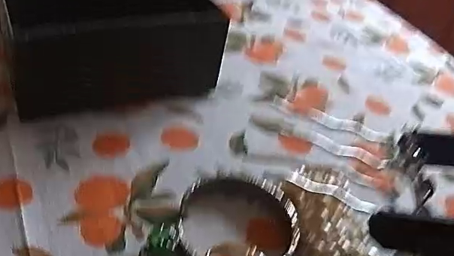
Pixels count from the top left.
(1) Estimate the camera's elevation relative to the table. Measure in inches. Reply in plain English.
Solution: The camera is at 6.6 inches.
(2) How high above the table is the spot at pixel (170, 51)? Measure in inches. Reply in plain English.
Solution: Its height is 1.4 inches.
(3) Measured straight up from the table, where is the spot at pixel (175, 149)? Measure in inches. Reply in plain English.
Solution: It's 0.0 inches up.
